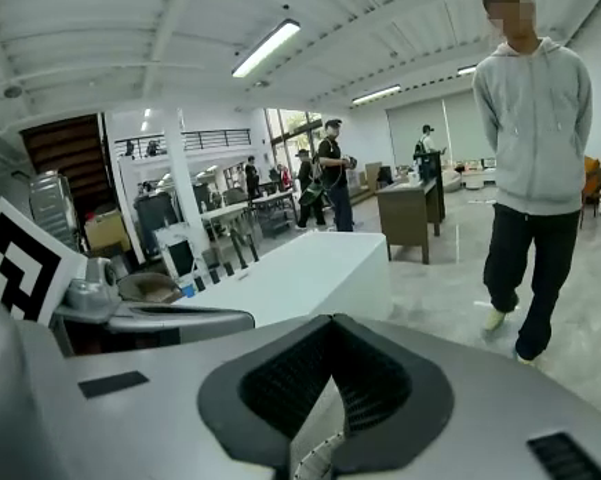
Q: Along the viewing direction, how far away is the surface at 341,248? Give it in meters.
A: 1.31 metres
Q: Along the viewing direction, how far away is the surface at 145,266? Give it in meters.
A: 3.12 metres
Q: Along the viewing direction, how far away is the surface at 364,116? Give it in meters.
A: 4.85 metres
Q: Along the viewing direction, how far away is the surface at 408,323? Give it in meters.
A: 1.23 metres
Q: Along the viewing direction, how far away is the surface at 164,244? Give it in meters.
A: 2.63 metres
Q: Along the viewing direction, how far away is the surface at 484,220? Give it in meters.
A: 2.27 metres
